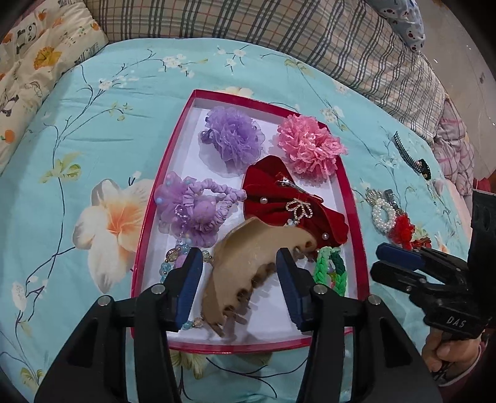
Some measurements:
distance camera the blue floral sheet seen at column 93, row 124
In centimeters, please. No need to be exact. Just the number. 19
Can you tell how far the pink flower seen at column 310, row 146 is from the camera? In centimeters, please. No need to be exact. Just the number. 21
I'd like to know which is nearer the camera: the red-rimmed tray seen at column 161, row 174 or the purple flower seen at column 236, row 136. red-rimmed tray
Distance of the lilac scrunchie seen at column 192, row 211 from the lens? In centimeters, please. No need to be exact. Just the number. 14
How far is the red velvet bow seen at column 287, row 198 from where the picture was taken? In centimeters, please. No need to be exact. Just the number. 19
